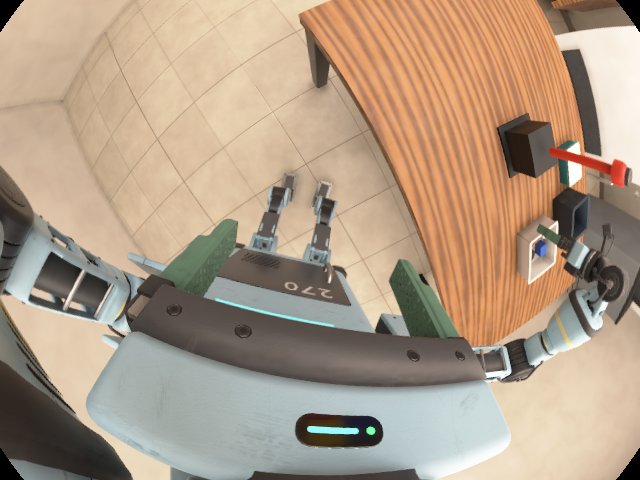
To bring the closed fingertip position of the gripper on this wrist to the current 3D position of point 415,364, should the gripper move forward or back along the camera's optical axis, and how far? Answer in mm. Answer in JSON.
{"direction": "back", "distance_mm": 95}

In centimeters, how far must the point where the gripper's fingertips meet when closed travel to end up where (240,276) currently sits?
29.3

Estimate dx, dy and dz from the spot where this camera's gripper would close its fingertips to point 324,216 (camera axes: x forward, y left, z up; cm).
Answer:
(81.2, -2.0, 10.8)

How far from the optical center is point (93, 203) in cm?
127.7

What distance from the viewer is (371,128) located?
22.33 inches

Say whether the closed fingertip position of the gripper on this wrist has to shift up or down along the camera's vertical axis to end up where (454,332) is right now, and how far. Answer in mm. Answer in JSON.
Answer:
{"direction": "down", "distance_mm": 36}

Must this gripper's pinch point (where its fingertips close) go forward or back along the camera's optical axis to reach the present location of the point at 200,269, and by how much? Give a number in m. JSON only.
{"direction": "back", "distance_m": 0.060}

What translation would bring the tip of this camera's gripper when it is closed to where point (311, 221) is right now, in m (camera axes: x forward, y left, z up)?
(1.402, 0.056, 0.134)

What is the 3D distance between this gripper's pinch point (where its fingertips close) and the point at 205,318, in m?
0.103

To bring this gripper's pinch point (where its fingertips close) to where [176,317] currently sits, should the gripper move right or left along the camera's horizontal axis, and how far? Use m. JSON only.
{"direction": "left", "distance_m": 0.037}

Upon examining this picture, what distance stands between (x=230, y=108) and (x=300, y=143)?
0.518m

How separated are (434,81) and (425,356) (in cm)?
68.5

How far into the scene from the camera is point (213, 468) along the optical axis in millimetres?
23

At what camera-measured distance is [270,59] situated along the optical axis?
108.0 centimetres

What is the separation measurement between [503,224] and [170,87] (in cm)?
202.9

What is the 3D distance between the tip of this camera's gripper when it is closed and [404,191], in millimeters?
544

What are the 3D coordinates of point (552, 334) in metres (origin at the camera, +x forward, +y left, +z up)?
(0.272, -0.486, -0.198)

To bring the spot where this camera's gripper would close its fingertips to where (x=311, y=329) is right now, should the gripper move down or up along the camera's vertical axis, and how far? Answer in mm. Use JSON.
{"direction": "down", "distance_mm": 17}

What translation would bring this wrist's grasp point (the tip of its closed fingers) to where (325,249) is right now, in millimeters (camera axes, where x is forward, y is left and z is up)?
(697, -22, -26)

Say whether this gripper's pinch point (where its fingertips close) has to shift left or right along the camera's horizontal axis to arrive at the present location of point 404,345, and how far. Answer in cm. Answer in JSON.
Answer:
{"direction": "right", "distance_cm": 2.8}
